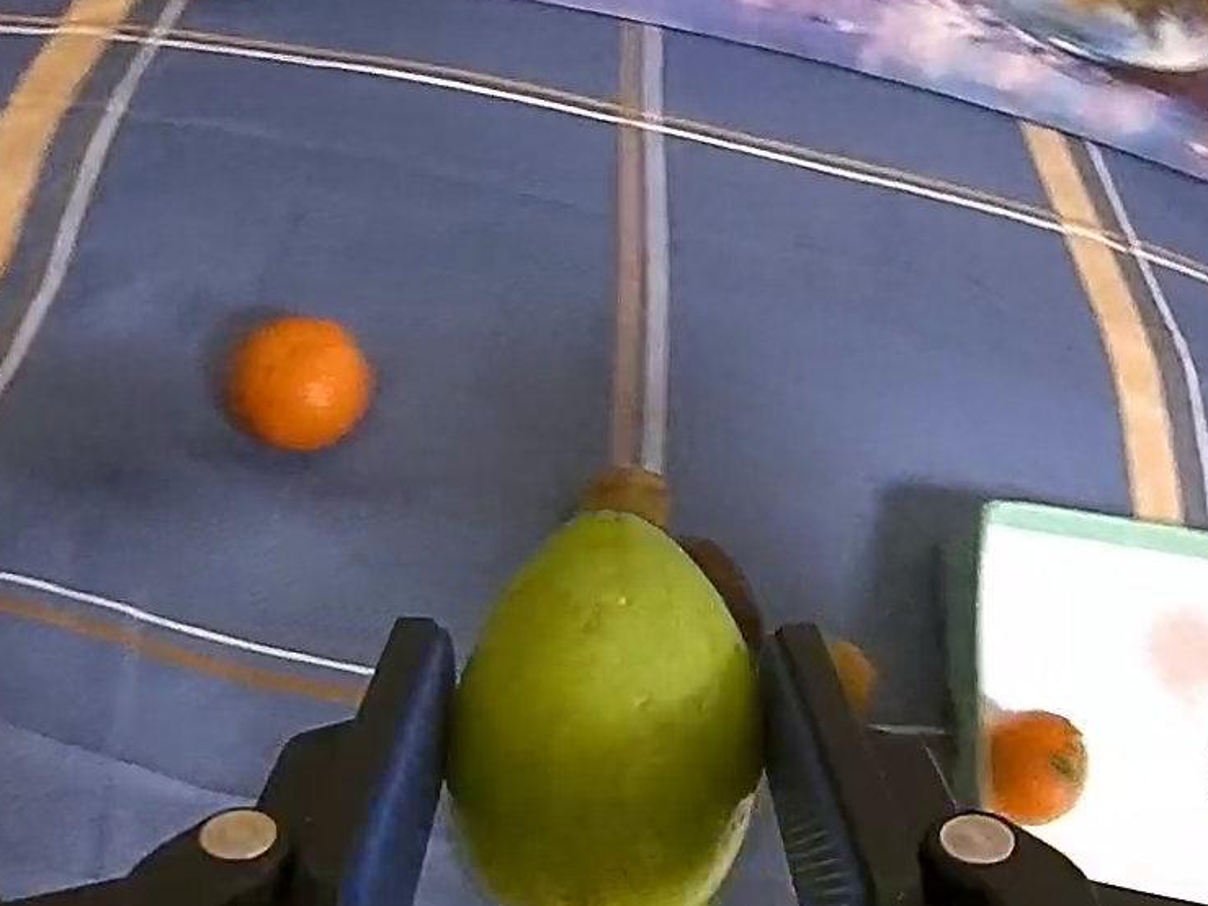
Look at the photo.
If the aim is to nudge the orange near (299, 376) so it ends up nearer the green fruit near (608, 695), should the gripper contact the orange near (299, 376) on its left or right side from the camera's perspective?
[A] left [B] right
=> [A]
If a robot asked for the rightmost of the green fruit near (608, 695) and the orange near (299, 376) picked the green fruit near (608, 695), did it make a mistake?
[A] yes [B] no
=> [B]
